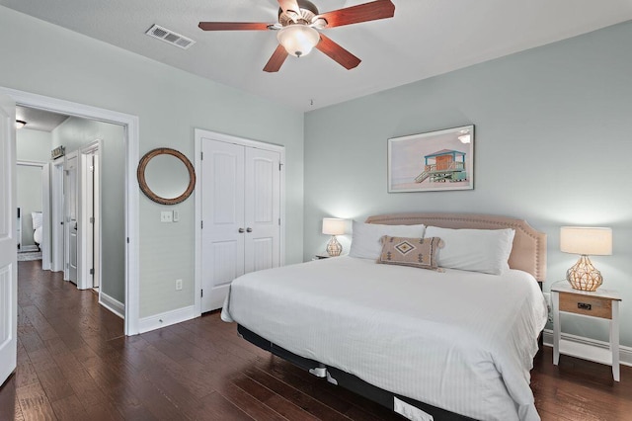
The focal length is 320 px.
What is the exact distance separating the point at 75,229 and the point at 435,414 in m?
5.52

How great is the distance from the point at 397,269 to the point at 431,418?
55.2 inches

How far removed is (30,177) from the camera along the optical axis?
8.30m

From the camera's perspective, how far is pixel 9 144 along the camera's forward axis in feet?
7.77

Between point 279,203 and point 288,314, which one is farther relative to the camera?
point 279,203

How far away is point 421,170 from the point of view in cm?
373

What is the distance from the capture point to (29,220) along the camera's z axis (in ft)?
27.3

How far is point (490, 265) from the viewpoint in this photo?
2.76 metres

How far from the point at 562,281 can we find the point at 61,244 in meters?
7.24

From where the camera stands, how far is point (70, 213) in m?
5.20

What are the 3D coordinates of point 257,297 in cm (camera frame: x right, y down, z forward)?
(-44, 65, 238)

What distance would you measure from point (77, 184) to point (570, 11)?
612 cm

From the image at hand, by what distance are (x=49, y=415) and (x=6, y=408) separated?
32cm

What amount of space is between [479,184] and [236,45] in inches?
109

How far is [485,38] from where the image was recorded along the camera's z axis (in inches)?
111

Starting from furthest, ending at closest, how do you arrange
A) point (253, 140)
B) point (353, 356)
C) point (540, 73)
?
point (253, 140)
point (540, 73)
point (353, 356)

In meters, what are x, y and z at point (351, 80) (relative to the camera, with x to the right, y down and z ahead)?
(0.41, -1.53, 3.77)

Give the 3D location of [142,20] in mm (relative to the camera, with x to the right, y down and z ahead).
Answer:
(-1385, -1519, 2559)

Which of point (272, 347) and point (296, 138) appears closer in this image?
point (272, 347)

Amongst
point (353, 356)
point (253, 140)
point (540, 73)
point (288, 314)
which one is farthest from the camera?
point (253, 140)

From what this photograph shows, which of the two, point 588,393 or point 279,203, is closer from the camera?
point 588,393

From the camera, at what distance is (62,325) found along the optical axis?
336 centimetres

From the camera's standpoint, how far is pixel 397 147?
3.93 meters
